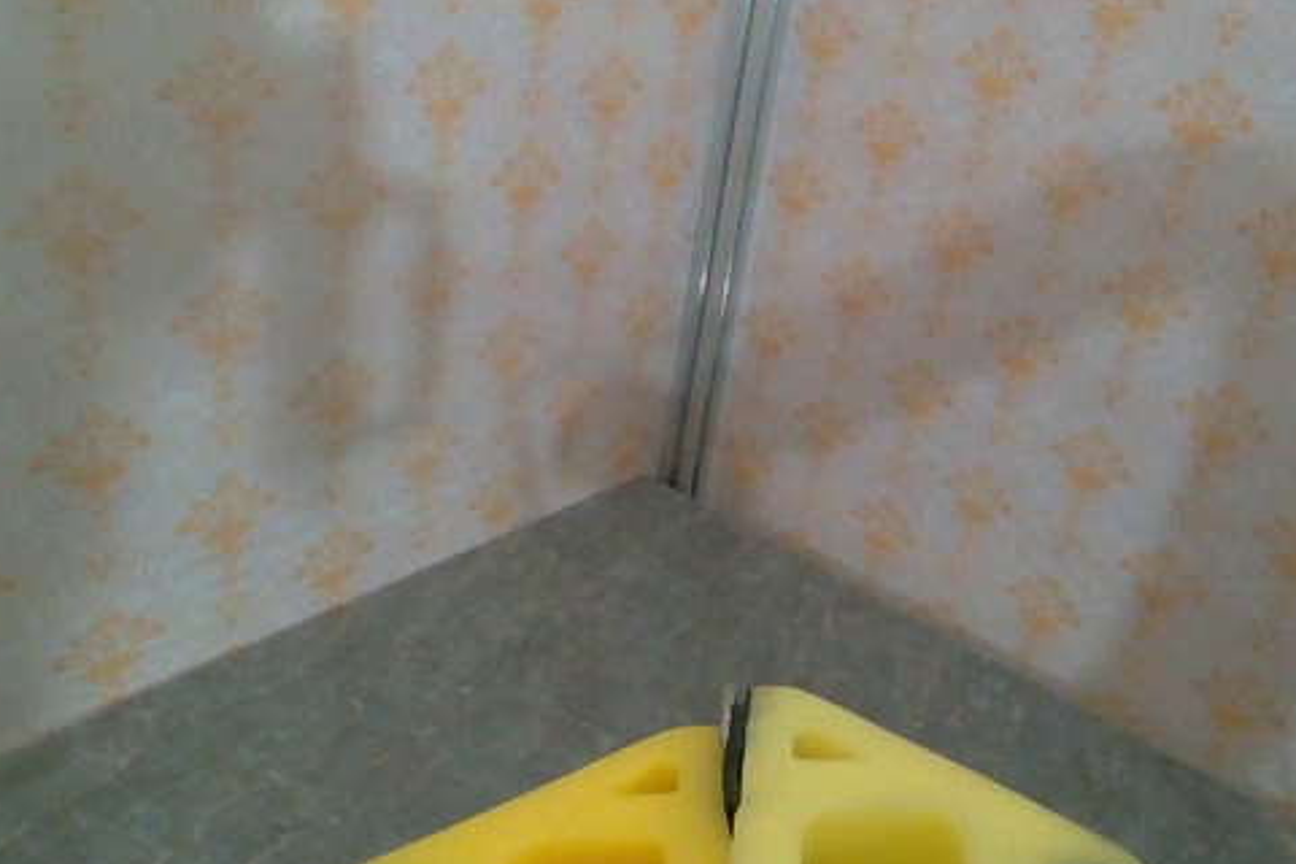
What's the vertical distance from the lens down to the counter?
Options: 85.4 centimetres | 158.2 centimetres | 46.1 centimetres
46.1 centimetres
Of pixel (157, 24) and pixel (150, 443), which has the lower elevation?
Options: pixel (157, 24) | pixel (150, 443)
pixel (150, 443)
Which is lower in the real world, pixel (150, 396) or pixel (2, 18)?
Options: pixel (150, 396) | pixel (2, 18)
pixel (150, 396)
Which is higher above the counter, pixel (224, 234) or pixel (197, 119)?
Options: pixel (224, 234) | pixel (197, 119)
pixel (197, 119)
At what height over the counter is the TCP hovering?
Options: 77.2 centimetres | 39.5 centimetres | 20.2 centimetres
39.5 centimetres
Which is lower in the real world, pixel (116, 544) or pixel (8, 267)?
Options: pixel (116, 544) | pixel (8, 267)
pixel (116, 544)
